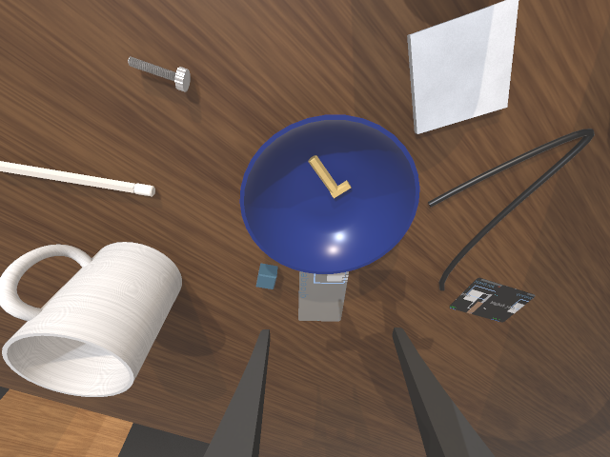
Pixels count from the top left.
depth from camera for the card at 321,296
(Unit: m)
0.311 meters, roughly.
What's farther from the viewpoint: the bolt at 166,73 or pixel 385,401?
That would be pixel 385,401.
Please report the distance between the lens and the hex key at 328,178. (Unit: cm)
Somewhere near 21.8 centimeters.
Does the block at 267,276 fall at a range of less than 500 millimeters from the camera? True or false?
true
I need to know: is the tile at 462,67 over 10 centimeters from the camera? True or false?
true
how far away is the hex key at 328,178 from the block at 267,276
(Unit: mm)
Around 118 millimeters, point to point.
